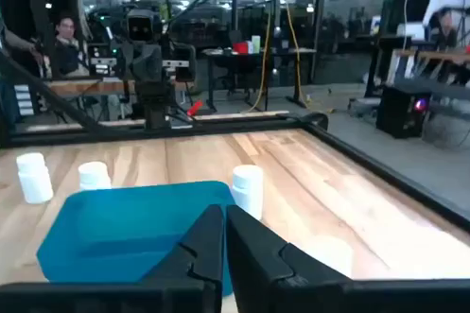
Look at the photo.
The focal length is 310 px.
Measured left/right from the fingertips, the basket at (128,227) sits 0.090 metres to the left.
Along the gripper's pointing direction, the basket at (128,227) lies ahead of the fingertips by 0.196 metres.
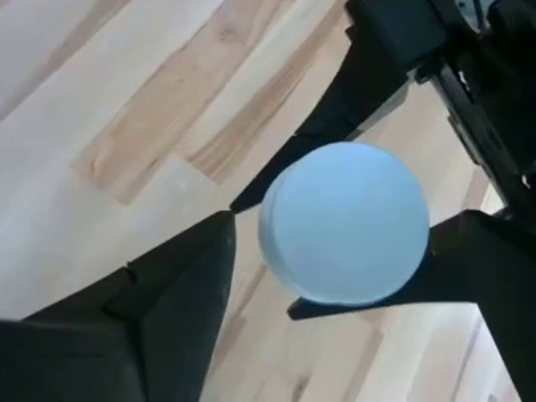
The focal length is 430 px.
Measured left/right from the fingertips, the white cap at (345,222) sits 0.005 metres to the left.
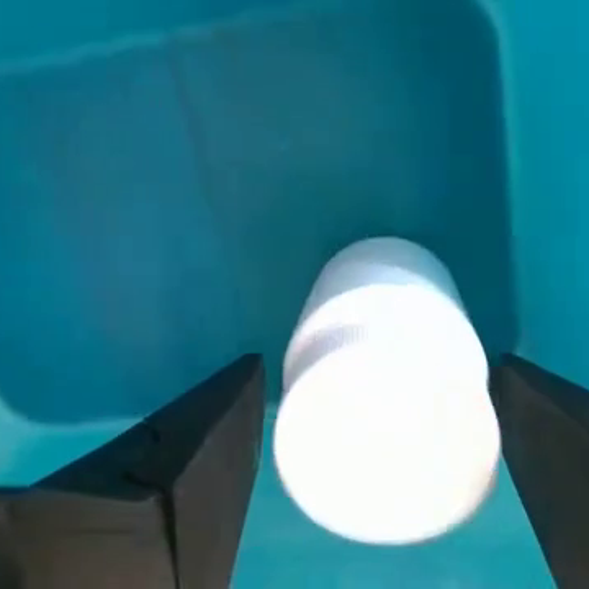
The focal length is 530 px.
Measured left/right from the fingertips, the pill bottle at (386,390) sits 0.003 metres to the left.
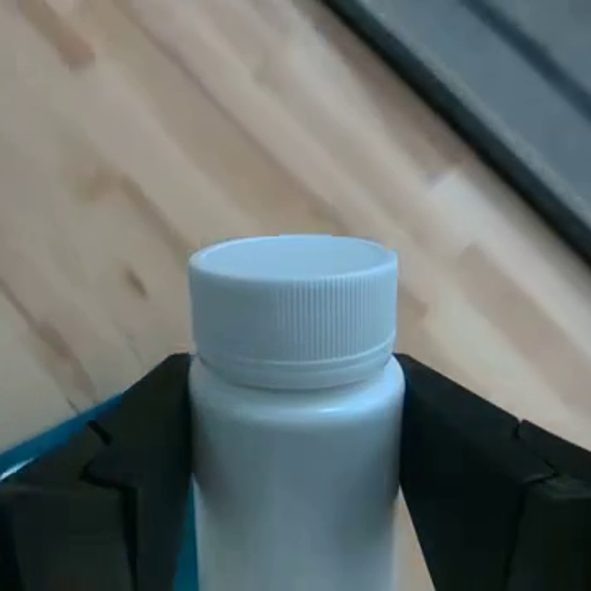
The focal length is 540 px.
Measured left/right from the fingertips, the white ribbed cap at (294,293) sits 0.004 metres to the left.
